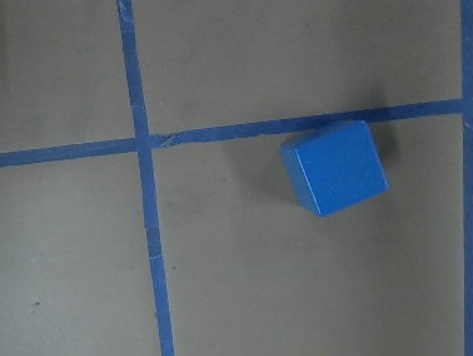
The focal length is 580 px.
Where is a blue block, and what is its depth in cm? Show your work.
Pixel: (333, 163)
Opposite edges: (320, 130), (349, 205)
Span in pixels = sqrt((349 - 320)**2 + (205 - 130)**2) = 80 px
Physical span ~ 5.2 cm
Depth = focal length * physical span / span in pixels = 580 * 5.2 / 80 = 37.7 cm
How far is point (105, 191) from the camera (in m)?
0.425
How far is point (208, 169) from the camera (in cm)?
42.4
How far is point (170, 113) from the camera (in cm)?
41.6
